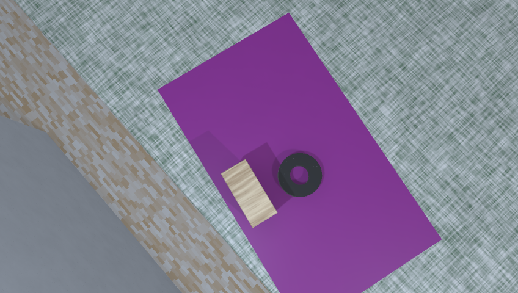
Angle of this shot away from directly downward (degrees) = 9
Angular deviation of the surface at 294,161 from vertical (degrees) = 90
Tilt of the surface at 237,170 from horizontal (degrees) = 0
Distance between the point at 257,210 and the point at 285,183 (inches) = 5
